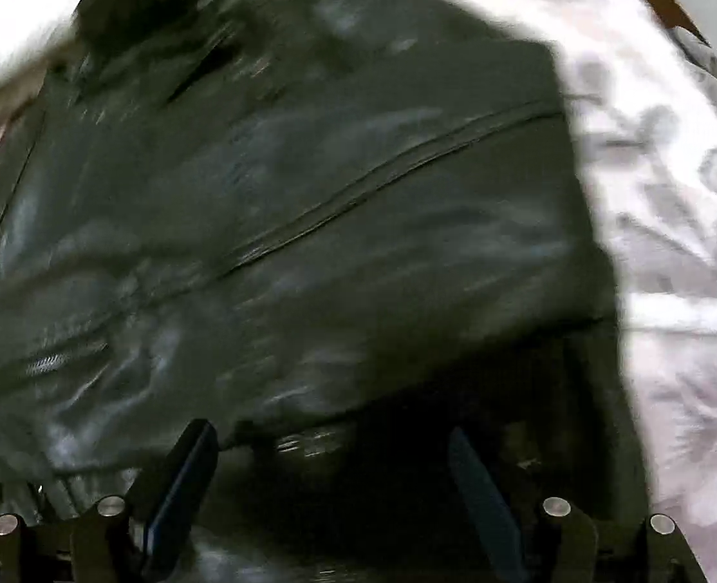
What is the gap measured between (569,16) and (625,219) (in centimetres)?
16.3

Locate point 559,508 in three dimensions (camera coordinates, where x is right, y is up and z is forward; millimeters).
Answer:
(43, -44, 68)

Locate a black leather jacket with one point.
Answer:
(271, 194)

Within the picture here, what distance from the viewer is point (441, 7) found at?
0.684ft

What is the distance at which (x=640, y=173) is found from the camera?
0.187m

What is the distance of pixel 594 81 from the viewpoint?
199 mm

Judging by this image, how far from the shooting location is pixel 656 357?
166mm

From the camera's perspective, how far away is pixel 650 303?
17.1 cm

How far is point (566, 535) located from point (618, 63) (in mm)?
289

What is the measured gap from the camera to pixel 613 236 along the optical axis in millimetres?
179

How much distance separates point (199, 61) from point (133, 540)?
0.828ft

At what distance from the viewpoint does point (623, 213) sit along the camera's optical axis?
18.2 cm

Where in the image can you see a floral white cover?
(709, 246)

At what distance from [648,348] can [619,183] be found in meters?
0.090

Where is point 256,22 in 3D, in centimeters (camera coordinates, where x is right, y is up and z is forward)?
(-6.1, 17.4, 21.3)

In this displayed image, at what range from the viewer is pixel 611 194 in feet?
0.606
